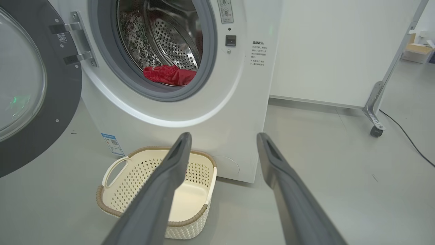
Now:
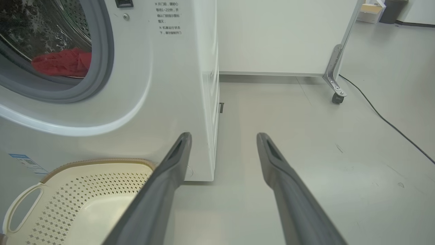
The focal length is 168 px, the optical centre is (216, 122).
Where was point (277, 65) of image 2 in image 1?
[317, 94]
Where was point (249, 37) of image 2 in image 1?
[294, 67]
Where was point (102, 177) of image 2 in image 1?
hidden
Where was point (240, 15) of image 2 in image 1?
[288, 48]
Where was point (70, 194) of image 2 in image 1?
[141, 171]
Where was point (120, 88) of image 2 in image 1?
[206, 96]
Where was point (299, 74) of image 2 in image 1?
[338, 105]
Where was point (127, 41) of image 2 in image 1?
[223, 66]
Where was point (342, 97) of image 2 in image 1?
[381, 131]
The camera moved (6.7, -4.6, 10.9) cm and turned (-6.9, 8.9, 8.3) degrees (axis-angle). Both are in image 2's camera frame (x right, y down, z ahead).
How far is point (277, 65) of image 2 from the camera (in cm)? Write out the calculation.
Match in image 1: (317, 94)
Lens distortion: small
Without the rotation = (317, 94) rotated by (6.9, -8.9, -8.3) degrees = (281, 64)
Shift in x = 281 - 277 = 4 px, too small to triangulate
Depth by eye: about 84.7 cm
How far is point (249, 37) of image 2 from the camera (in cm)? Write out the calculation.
Match in image 1: (294, 67)
Lens distortion: small
Without the rotation = (294, 67) rotated by (6.9, -8.9, -8.3) degrees = (257, 38)
Shift in x = 257 - 249 = 8 px, too small to triangulate
Depth by eye: about 76.0 cm
